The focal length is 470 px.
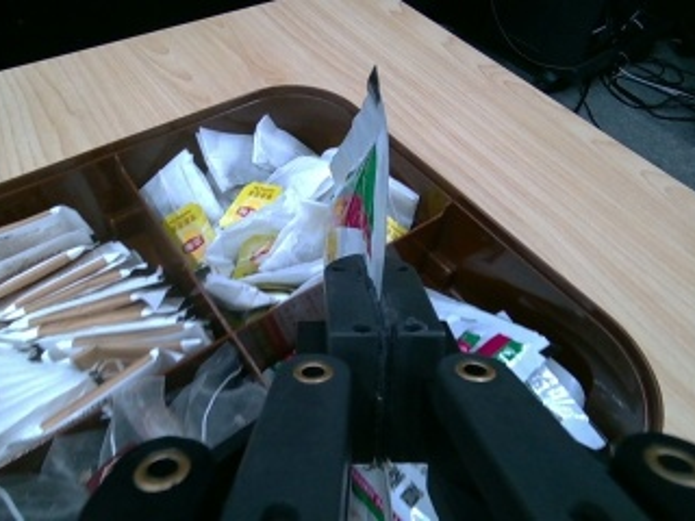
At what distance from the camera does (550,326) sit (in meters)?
0.220

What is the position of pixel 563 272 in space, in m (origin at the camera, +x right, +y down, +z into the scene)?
(0.130, 0.007, 0.290)

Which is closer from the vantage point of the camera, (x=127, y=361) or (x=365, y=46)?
(x=127, y=361)

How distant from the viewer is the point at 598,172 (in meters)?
0.348

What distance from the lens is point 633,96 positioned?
1557mm

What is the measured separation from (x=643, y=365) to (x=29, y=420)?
0.744ft

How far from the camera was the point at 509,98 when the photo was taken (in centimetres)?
39.7

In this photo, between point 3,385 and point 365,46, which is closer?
point 3,385

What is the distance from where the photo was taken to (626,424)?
0.188m

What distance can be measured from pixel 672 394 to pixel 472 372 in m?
0.233

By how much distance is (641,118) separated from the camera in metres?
1.491

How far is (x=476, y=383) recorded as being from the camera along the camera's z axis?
0.068 metres

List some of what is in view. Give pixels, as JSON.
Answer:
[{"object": "sachet", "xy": [361, 181]}]

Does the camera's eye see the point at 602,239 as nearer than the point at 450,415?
No

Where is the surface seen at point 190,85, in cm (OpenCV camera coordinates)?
(-12.8, -14.2, 37.6)

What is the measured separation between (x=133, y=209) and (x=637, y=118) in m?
1.646

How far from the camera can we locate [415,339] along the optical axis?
0.253 feet

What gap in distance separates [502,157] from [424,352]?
30.5 cm
